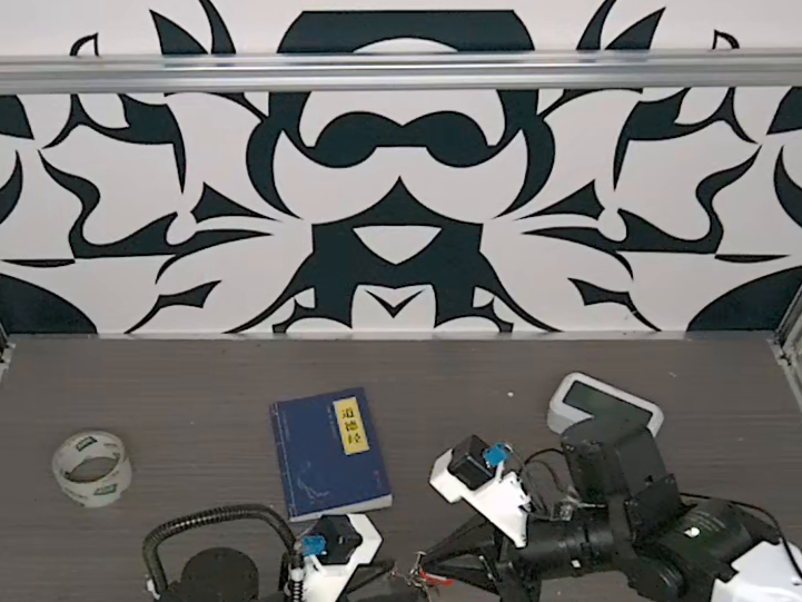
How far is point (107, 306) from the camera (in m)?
1.224
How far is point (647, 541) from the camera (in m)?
0.597
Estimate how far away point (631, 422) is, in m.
0.625
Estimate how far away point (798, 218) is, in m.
1.125
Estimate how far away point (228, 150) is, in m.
1.041
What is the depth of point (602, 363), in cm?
124.4
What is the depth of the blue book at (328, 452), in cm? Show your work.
True span ≈ 12.6 cm
Edge pixels: (280, 460), (377, 445)
Span in pixels = √((377 - 280)² + (460 - 445)²) = 98 px
Focal length ≈ 840 px
Depth = focal length × true span / span in pixels = 840 × 12.6 / 98 = 108.0 cm
